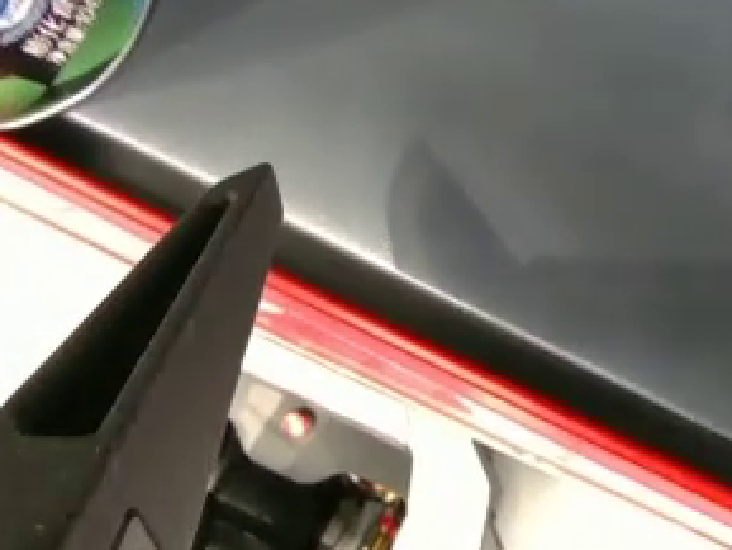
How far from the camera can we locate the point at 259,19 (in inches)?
6.55

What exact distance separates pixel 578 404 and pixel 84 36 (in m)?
0.114

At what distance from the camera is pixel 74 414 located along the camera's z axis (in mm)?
89

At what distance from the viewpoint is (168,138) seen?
171 mm

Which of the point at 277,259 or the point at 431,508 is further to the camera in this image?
the point at 431,508

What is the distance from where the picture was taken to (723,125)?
14.7 centimetres

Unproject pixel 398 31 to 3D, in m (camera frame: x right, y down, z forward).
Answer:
(0.006, -0.047, 0.160)

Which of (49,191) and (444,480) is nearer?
(49,191)

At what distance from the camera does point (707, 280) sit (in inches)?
5.82

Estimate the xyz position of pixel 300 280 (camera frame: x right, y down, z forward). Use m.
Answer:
(-0.012, 0.001, 0.169)

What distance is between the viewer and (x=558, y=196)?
153 mm

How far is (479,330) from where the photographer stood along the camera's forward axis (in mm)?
159

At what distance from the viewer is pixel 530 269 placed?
0.506 feet

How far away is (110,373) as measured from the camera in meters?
0.093

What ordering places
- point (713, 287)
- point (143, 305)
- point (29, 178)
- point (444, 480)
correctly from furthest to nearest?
point (444, 480) → point (29, 178) → point (713, 287) → point (143, 305)

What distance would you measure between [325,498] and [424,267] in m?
0.786

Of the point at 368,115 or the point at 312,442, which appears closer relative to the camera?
the point at 368,115

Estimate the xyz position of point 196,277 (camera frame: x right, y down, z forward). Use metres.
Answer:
(-0.019, 0.000, 0.103)

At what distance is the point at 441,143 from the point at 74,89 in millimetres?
70

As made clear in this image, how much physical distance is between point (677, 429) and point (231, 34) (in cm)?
11.5

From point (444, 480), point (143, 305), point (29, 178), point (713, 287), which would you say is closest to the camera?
point (143, 305)

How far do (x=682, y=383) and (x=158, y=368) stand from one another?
9.9cm
